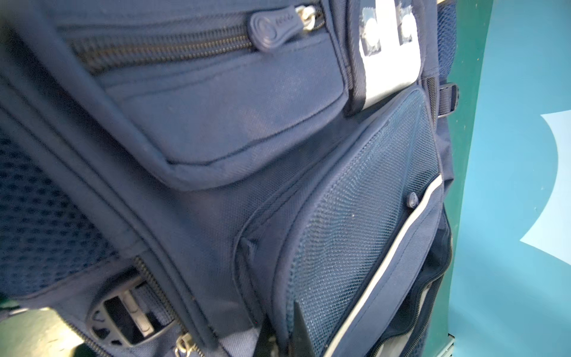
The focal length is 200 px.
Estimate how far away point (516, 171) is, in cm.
35.3
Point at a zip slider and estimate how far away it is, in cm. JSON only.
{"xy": [272, 26], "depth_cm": 7.8}
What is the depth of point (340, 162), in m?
0.101
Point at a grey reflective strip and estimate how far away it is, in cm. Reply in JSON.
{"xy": [437, 182], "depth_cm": 18.0}
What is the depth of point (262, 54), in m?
0.079
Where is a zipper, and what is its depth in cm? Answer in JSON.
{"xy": [104, 53], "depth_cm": 5.7}
